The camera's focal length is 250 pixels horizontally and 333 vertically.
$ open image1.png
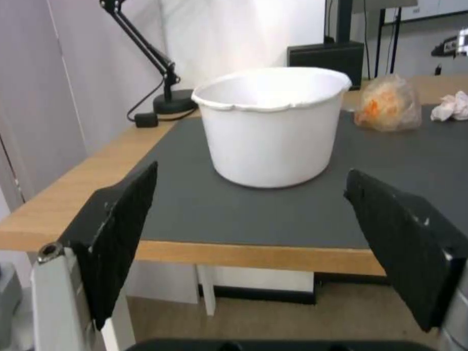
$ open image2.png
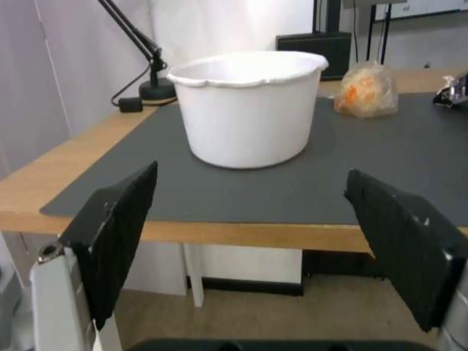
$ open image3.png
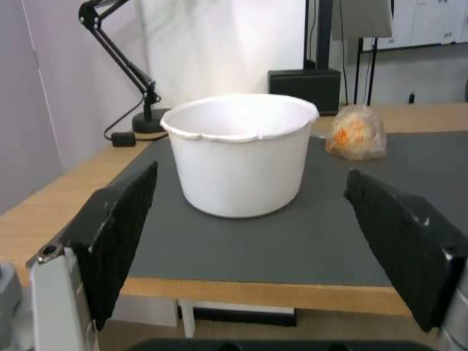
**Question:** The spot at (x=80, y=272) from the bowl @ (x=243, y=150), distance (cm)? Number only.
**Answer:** 22.3

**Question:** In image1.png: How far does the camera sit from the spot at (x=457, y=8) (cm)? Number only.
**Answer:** 229.4

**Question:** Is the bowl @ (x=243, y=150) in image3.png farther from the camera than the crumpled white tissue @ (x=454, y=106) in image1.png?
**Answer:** no

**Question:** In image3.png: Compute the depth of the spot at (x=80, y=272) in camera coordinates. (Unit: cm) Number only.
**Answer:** 7.6

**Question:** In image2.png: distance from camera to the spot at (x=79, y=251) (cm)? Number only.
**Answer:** 7.5

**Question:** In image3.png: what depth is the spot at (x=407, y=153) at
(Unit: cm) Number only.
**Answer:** 46.2

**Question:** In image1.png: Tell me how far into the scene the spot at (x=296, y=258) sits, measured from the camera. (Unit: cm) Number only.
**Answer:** 25.5

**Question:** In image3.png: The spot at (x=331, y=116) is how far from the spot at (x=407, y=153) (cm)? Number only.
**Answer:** 27.9

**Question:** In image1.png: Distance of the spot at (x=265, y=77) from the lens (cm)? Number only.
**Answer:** 46.3

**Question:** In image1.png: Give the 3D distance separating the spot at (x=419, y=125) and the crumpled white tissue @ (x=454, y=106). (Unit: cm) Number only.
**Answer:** 8.3

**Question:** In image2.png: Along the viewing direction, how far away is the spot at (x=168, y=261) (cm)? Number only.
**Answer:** 112.1

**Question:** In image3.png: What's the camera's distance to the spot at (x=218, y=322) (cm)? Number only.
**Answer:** 113.7

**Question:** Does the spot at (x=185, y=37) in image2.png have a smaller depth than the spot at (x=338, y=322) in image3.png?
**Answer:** yes

